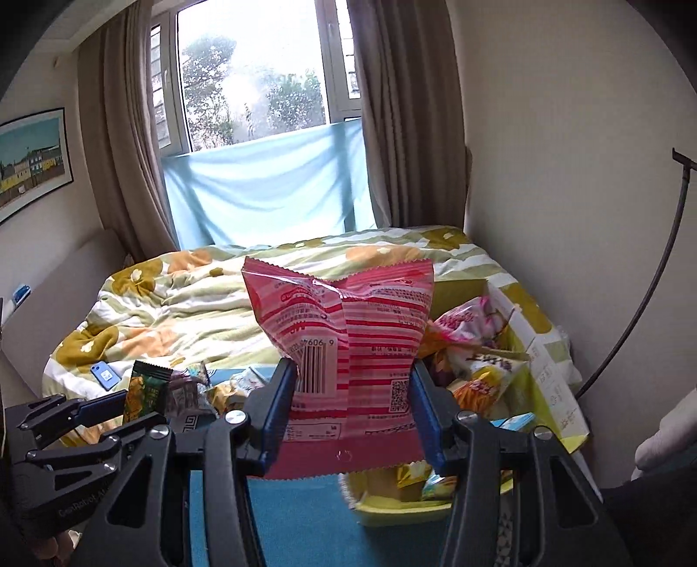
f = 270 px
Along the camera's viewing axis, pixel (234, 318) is 32.7 inches out.
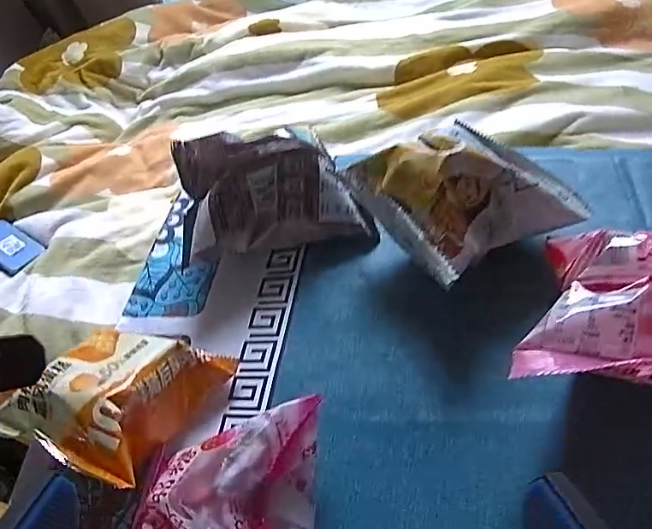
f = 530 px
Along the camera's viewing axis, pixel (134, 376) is 9.4 inches out.
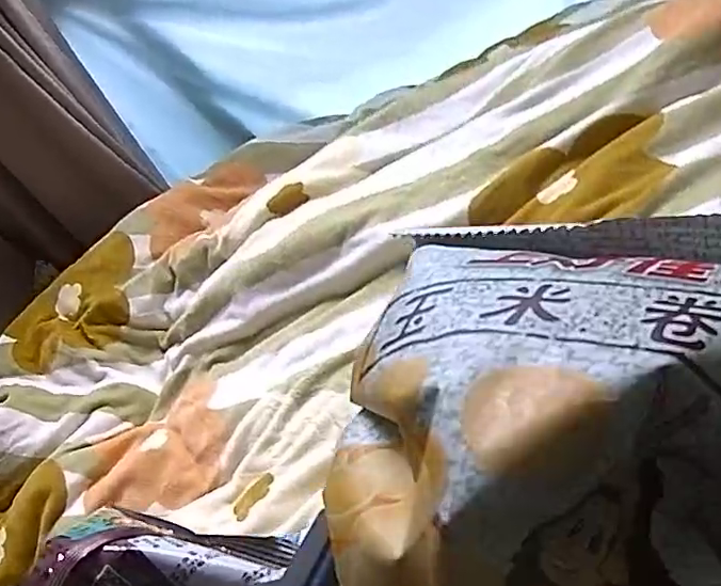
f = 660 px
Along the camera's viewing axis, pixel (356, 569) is 3.3 inches out.
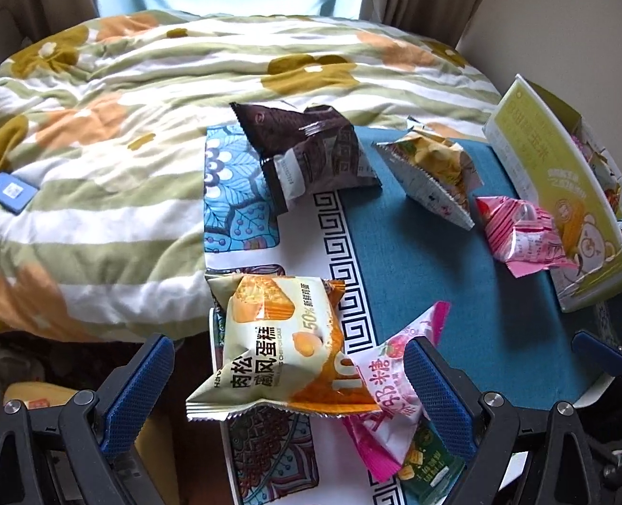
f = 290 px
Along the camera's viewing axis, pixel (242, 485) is 5.3 inches out.
